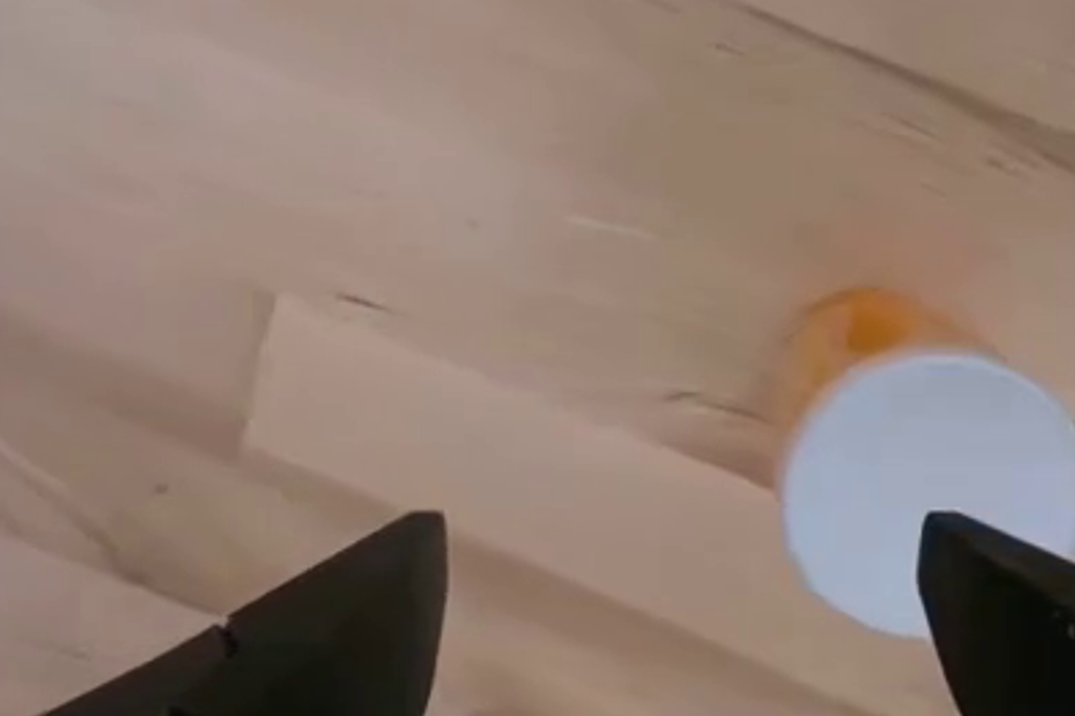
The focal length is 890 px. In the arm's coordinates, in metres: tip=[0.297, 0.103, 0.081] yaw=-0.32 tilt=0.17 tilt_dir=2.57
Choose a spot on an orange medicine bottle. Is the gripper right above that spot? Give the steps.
Orange medicine bottle: at (914, 456)
Spot straight below the gripper: (729, 346)
Offset right in the image ≈ 0.028 m
Offset up in the image ≈ 0.003 m
Image right, in the arm's axes = (cos(yaw), sin(yaw)) = (cos(-0.32), sin(-0.32)) = (0.949, -0.315)
Image up, in the arm's axes = (-sin(yaw), cos(yaw)) = (0.315, 0.949)
Move = offset right × image right + offset up × image up = 0.028 × (0.949, -0.315) + 0.003 × (0.315, 0.949) = (0.028, -0.006) m
Target = tip + move = (0.297, 0.103) + (0.028, -0.006) = (0.325, 0.097) m
Length of the move = √(0.028² + (-0.006)²) = 0.029 m
Lined up (within 0.02 m)? 0.029 ≥ 0.02, so no
